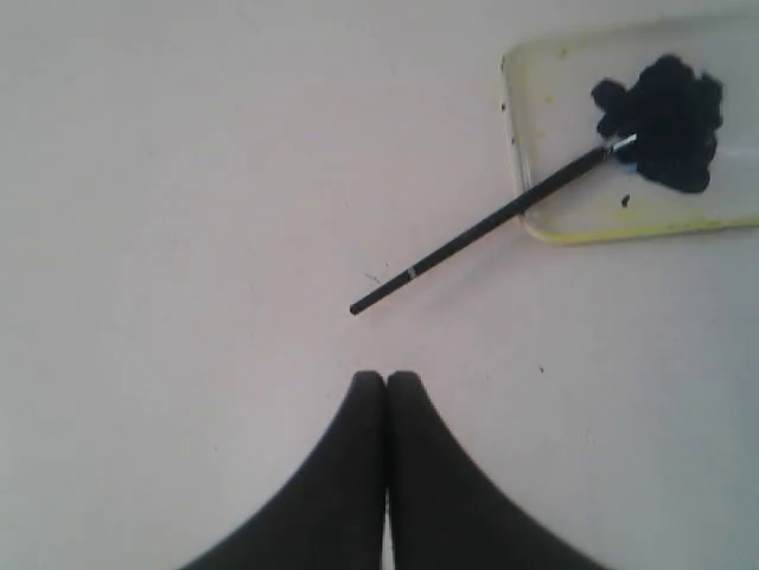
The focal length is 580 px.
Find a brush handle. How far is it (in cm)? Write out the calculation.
Location: (591, 159)
Endpoints: (350, 309), (609, 148)
Size in pixels = sqrt((609 - 350)^2 + (309 - 148)^2) = 305 px
Real size: about 25.0 cm
Depth = focal length * real size / size in pixels = 580 * 25.0 / 305 = 47.5 cm
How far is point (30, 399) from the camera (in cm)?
49.7
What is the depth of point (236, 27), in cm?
60.3
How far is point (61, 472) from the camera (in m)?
0.47
